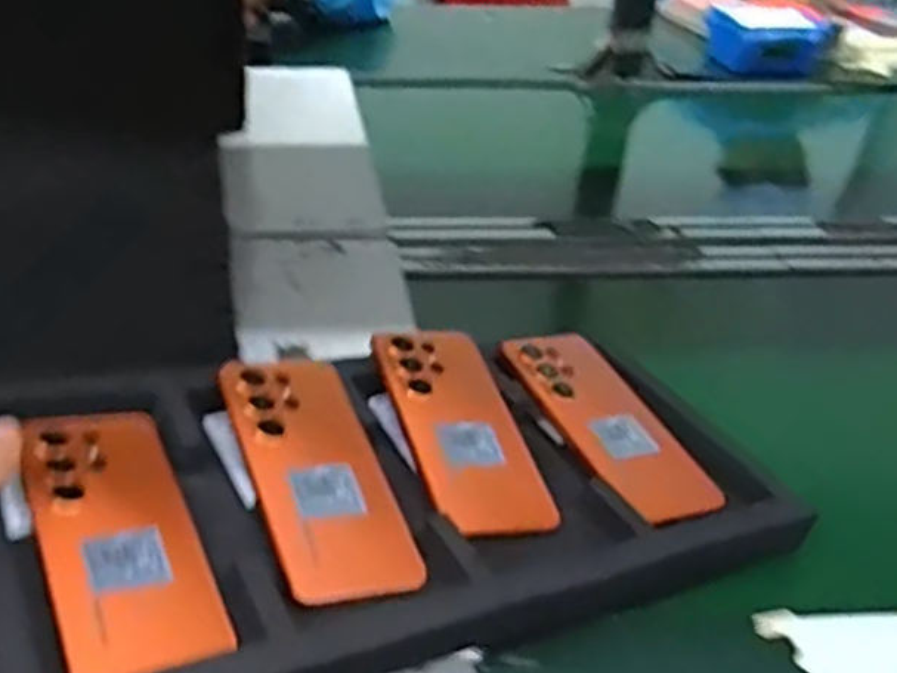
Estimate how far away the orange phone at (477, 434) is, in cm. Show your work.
Edges: (411, 332), (510, 534)
True size across the view: about 14.1 cm
Size in the image = sqrt((510 - 411)^2 + (534 - 332)^2) = 225 px
Focal length: about 940 px
Distance from the camera = focal length * true size / size in the image = 940 * 14.1 / 225 = 58.9 cm
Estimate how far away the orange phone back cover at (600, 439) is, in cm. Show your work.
Edges: (530, 337), (689, 517)
True size across the view: about 16.0 cm
Size in the image = sqrt((689 - 530)^2 + (517 - 337)^2) = 240 px
Distance from the camera = focal length * true size / size in the image = 940 * 16.0 / 240 = 62.7 cm
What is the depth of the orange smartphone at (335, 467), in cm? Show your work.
Edges: (277, 361), (365, 599)
True size across the view: about 14.3 cm
Size in the image = sqrt((365 - 277)^2 + (599 - 361)^2) = 254 px
Distance from the camera = focal length * true size / size in the image = 940 * 14.3 / 254 = 52.9 cm
